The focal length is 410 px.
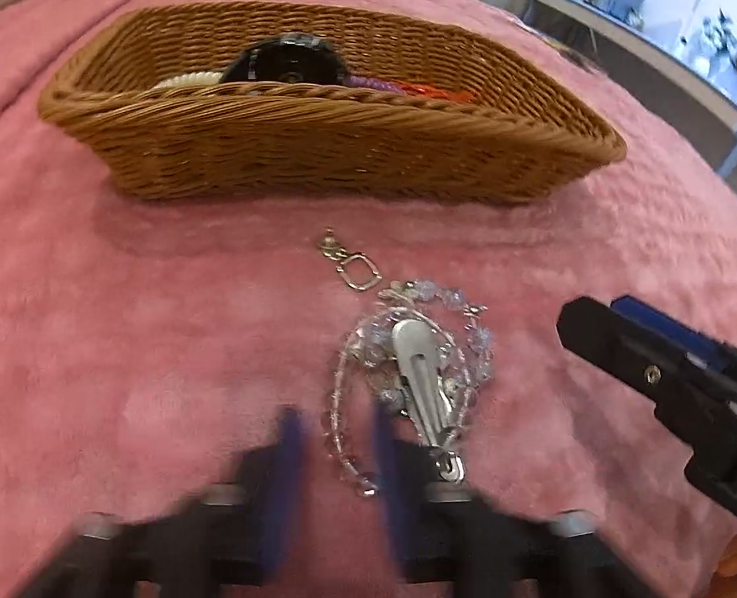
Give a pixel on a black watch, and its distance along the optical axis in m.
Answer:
(283, 63), 0.173 m

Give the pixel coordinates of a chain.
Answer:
(356, 269)

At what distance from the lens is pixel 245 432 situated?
10.8 centimetres

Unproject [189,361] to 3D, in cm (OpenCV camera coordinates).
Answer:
(-5.5, 1.9, 11.7)

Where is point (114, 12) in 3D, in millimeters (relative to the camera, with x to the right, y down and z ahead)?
(-343, -410, 382)

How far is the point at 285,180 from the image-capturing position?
0.564 ft

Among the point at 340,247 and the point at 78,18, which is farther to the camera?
the point at 78,18

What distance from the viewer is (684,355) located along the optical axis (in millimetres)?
90

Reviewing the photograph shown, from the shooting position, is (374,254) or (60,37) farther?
(60,37)

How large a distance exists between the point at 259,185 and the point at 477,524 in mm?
155

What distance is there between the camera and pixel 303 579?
86mm

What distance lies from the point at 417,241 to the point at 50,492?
0.17m

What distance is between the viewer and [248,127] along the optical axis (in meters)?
0.12

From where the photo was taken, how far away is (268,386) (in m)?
0.12

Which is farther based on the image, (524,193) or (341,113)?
(524,193)

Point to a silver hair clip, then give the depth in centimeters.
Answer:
[422,372], 12.8 centimeters

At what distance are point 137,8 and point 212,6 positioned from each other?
1.186 ft

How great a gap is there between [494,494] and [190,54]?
0.30 m

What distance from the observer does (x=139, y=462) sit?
9.3cm

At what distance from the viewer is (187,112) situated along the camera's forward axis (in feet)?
0.35

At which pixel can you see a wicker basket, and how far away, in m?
(339, 156), 0.163 m
